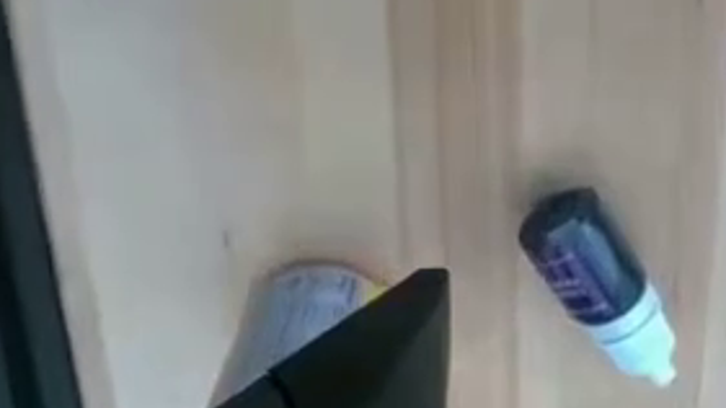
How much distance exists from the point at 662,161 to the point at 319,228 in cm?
7.4

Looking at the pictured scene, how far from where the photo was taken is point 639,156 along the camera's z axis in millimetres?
172

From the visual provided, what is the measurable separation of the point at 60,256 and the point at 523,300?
97 millimetres

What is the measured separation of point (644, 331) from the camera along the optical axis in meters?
0.17

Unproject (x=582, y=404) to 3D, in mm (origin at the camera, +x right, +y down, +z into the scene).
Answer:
(52, 48, 195)

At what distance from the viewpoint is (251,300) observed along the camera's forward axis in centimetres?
18.8

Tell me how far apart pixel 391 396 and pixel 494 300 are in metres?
0.11

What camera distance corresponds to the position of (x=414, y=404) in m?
0.09

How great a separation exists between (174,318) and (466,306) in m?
0.06

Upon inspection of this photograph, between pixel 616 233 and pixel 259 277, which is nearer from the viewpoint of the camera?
pixel 616 233

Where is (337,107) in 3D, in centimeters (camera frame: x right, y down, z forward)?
(-0.4, -2.0, 17.4)

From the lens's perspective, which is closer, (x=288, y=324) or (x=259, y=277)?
(x=288, y=324)

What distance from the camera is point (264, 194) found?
0.599 ft

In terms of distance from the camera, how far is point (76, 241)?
190mm

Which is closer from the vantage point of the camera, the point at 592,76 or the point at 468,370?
the point at 592,76

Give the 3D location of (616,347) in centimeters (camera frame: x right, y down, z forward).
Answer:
(5.3, 3.0, 17.2)

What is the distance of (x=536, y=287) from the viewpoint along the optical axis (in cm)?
18.5

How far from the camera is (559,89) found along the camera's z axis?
0.552 feet

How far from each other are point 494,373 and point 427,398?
105 mm

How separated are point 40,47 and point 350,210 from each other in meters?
0.07

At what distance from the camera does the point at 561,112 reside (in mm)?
170
